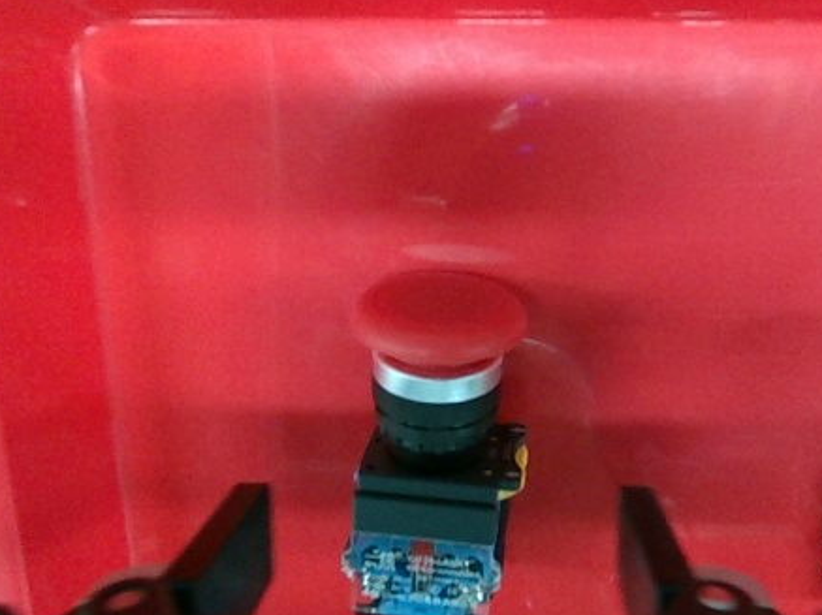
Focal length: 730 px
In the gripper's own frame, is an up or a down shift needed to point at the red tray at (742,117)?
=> up
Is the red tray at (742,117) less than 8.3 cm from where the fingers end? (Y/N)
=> N
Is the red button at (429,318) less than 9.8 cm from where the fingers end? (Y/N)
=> Y
